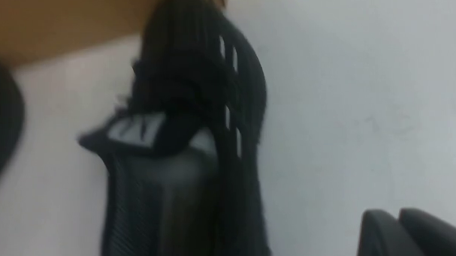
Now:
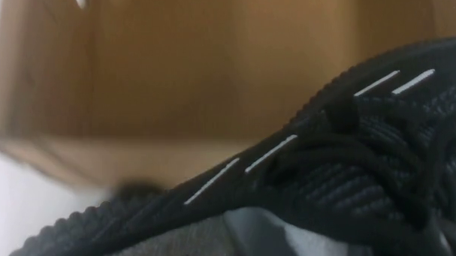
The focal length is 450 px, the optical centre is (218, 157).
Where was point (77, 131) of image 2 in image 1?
out of view
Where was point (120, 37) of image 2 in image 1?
out of view
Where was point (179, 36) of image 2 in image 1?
out of view
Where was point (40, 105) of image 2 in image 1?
out of view
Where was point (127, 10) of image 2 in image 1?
out of view
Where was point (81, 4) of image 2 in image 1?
out of view
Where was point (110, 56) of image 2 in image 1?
out of view
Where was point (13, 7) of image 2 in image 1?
out of view
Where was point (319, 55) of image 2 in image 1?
out of view
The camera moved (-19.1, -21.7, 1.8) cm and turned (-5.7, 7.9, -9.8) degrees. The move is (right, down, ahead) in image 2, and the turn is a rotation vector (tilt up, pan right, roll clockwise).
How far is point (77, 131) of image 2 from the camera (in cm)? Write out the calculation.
Match in image 1: out of view, so can't triangulate
Depth by eye ≈ 39.6 cm
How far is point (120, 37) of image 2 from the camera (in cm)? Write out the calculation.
Match in image 1: out of view, so can't triangulate
Depth by eye ≈ 42.6 cm
